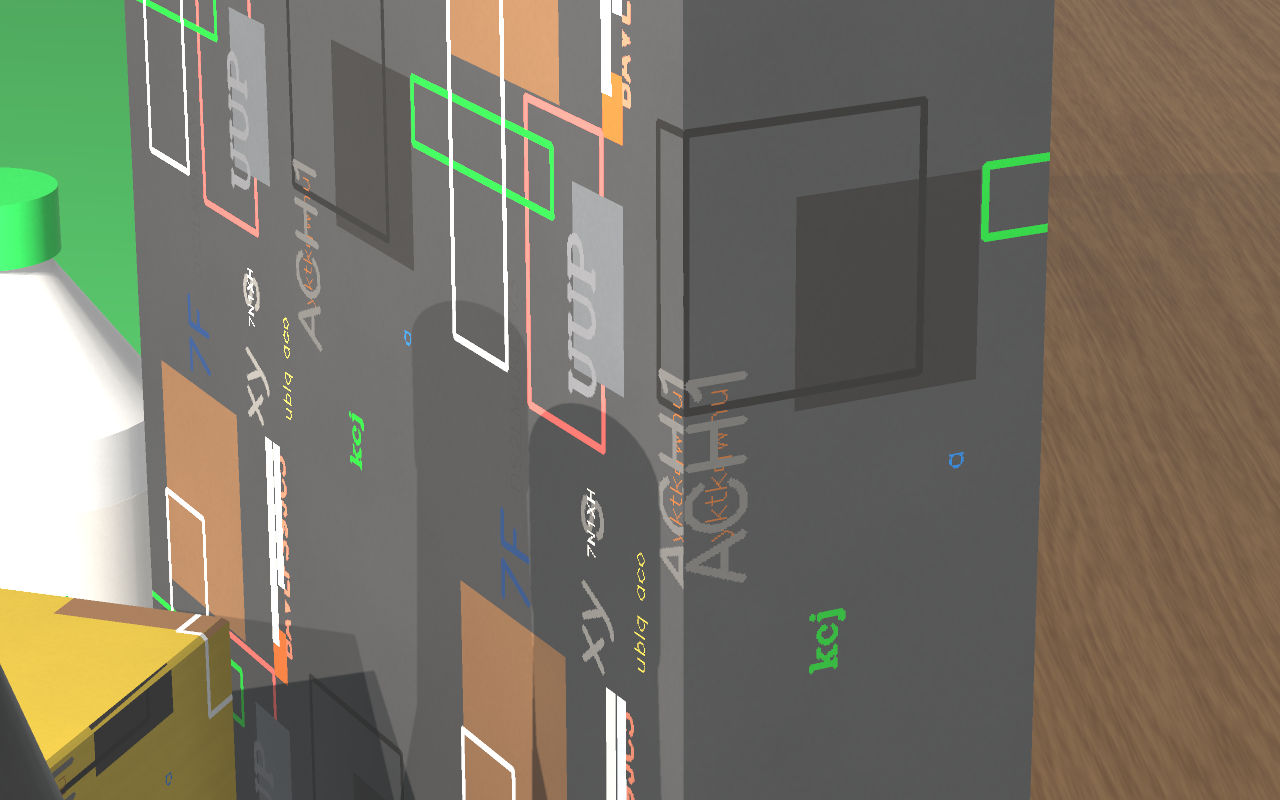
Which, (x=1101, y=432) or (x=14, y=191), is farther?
(x=1101, y=432)

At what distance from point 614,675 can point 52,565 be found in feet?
0.852

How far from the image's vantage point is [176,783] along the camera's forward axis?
1.806 feet

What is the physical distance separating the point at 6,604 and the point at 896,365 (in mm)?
148

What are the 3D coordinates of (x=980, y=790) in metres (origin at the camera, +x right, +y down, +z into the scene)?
(0.046, 0.053, 0.524)

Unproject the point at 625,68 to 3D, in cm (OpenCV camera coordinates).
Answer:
(-0.2, -4.1, 48.3)

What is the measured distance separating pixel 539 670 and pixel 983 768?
0.063 m

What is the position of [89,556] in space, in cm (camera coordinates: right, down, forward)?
(-10.7, 3.0, 75.2)

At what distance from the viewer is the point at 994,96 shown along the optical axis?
492mm

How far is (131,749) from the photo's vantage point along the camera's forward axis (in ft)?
1.756

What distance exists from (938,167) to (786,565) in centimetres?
5.5

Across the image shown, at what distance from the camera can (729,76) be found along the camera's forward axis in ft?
1.551

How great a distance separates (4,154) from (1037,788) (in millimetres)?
1302

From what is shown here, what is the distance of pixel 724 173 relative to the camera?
47.6 centimetres

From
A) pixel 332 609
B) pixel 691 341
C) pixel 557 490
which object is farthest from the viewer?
pixel 332 609

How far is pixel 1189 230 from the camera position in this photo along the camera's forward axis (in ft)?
12.258

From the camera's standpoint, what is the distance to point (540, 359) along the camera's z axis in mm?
518

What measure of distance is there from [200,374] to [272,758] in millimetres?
64

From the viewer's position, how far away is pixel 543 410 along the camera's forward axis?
1.706 ft

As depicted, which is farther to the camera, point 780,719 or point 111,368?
point 111,368

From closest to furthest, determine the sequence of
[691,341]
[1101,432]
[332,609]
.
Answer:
[691,341]
[332,609]
[1101,432]

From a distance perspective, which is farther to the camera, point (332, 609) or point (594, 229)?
point (332, 609)

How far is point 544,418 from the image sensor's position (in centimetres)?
52.0
